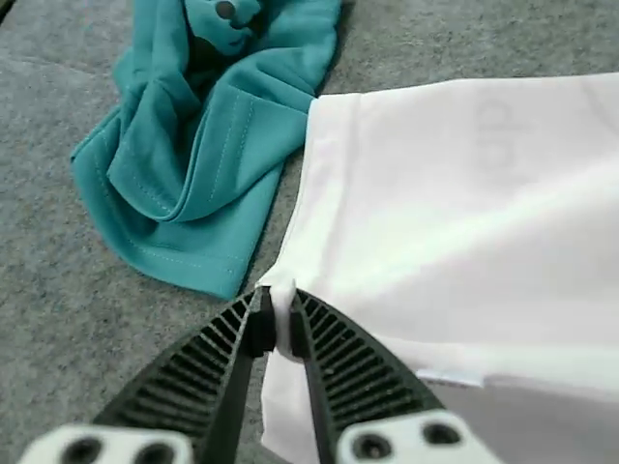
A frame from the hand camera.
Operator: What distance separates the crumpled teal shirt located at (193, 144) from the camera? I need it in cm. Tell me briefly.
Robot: Approximately 19.4 cm.
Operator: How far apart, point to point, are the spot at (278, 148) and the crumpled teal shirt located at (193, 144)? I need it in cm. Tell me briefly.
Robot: 3.7 cm
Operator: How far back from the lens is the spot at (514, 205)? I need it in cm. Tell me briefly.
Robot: The spot at (514, 205) sits about 15.1 cm away.
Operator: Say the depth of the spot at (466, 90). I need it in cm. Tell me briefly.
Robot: Maybe 17.7 cm.
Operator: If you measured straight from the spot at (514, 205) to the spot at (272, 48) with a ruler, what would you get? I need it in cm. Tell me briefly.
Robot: Estimated: 13.7 cm.
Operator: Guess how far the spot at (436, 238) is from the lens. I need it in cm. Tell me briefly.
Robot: I'd estimate 15.4 cm.
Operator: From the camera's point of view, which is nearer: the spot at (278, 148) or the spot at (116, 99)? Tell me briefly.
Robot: It's the spot at (278, 148).
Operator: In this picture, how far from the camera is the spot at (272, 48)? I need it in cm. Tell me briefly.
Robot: The spot at (272, 48) sits about 22.0 cm away.
